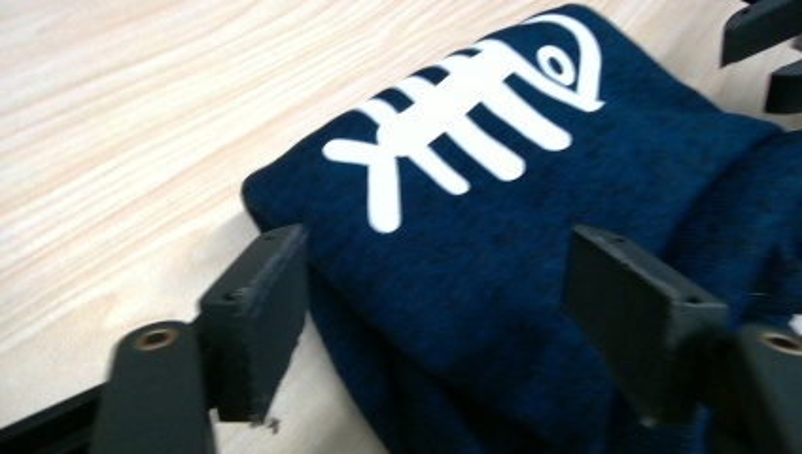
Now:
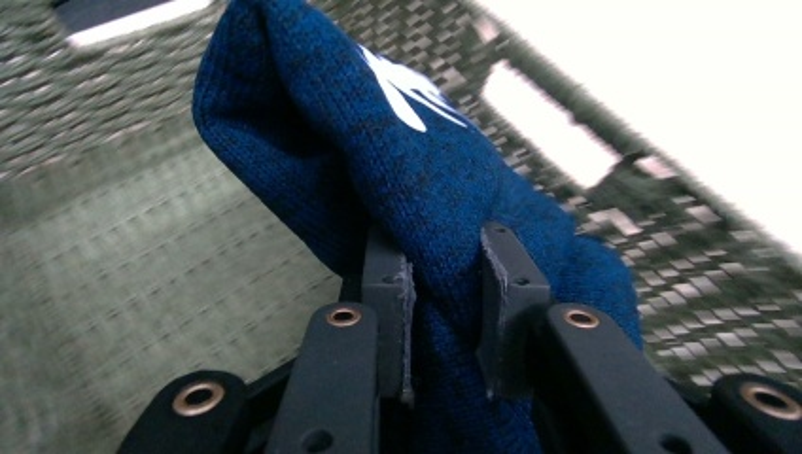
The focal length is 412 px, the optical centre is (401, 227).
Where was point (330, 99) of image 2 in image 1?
moved
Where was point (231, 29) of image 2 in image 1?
moved
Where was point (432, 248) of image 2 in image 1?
moved
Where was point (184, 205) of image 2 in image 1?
out of view
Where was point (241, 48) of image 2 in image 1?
moved
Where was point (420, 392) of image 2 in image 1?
moved
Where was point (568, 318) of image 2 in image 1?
on the gripper
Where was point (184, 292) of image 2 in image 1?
out of view
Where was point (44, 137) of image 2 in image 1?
out of view
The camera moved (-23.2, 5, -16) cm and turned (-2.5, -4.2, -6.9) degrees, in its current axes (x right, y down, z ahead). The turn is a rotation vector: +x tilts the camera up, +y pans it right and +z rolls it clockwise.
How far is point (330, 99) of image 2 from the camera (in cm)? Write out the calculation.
Same point in image 1: it moved, so can't triangulate
Depth: about 8.6 cm
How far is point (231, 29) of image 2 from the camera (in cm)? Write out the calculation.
Same point in image 1: it moved, so can't triangulate
Depth: about 8.8 cm
